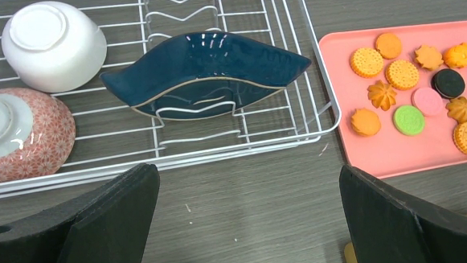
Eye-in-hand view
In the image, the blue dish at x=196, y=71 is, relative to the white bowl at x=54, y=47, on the right.
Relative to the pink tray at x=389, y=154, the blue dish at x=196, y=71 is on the left in the image.
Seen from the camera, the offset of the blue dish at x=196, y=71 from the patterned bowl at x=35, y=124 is 17.1 centimetres to the right, 4.6 centimetres up and 3.6 centimetres back.
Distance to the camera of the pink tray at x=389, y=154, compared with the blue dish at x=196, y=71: farther.
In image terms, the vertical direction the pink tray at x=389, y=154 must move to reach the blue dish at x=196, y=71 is up.
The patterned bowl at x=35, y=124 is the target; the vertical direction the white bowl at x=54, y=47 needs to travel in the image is down.
